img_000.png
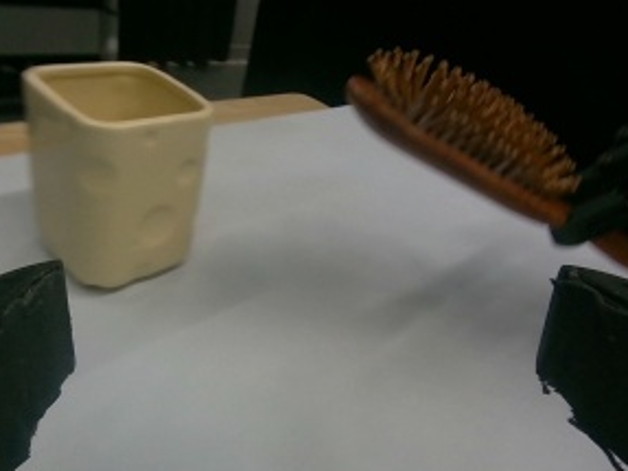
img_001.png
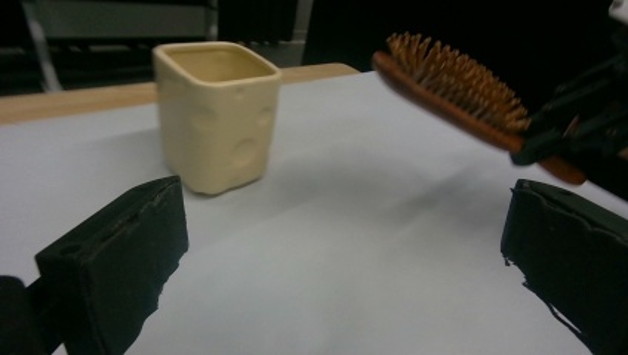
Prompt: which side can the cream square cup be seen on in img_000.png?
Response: Left

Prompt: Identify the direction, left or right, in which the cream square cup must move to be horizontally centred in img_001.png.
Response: Right

